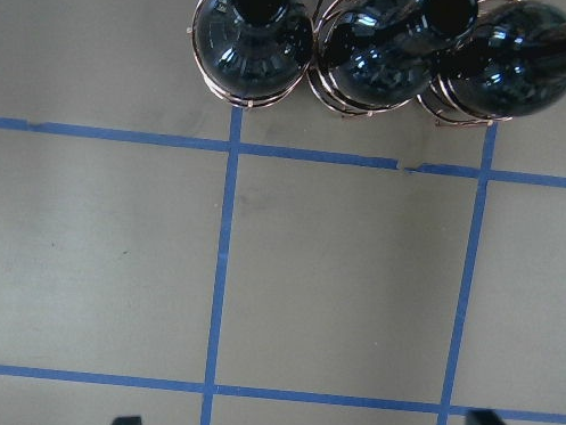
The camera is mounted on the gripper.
[request] Can you estimate how far the spot at pixel (21, 264) is from the spot at pixel (195, 122), in millimeters? Tell me briefly.
[reply] Around 215 mm, point to point.
[request] Tell me the distance from the camera to the spot at pixel (129, 125). Give it in millimeters. Answer in a sentence.
[reply] It's about 483 mm away.
[request] Looking at this photo, what's the depth of the spot at pixel (21, 264), in millimeters? Answer in a sentence.
[reply] The spot at pixel (21, 264) sits about 493 mm away.
[request] Tell me the distance from the viewpoint to the spot at pixel (195, 122). Give it in millimeters. Answer in a sentence.
[reply] That's 486 mm.
